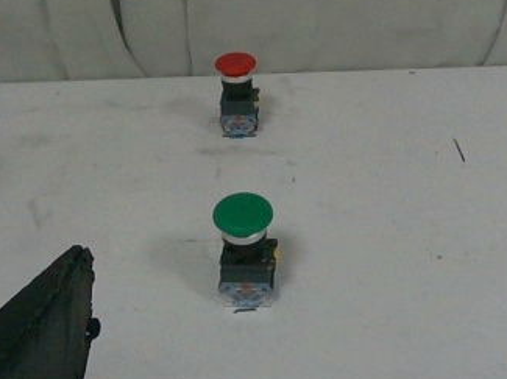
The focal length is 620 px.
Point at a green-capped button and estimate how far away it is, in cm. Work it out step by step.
Position in the image: (242, 214)
Edges: (216, 223), (271, 205)
Apparent size = sqrt((271 - 216)**2 + (223 - 205)**2) = 58 px
Physical size ~ 3.7 cm
Distance = focal length * physical size / apparent size = 620 * 3.7 / 58 = 39.6 cm
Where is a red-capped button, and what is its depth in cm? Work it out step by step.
Position in the image: (234, 63)
Edges: (216, 64), (256, 64)
Apparent size = 256 - 216 = 40 px
Physical size ~ 3.8 cm
Distance = focal length * physical size / apparent size = 620 * 3.8 / 40 = 58.9 cm
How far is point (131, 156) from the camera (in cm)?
58.4
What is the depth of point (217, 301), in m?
0.428
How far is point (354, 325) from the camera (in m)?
0.408
